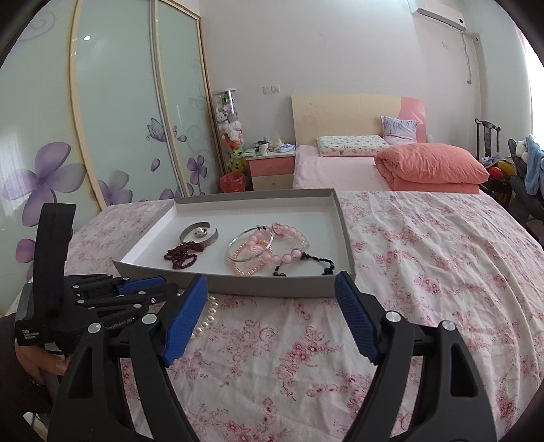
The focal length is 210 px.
Distance from camera: which is greater, the spot at (x=176, y=61) or the spot at (x=262, y=87)?
The spot at (x=262, y=87).
The spot at (x=279, y=181) — depth?
2.02 m.
Could you check if the spot at (x=250, y=85) is closer to the camera than 4 m? Return a boolean.
True
Report the depth value at the spot at (x=328, y=330).
0.17 m.
What distance is the spot at (x=148, y=127) from the camera at?
1.18 m.
distance the spot at (x=176, y=61) and the spot at (x=148, y=127)
0.78 m.
How much distance separates the camera from the spot at (x=397, y=225)?
0.29 m.
Tell me the distance between the spot at (x=262, y=87) and the spot at (x=328, y=330).
2.28 m.
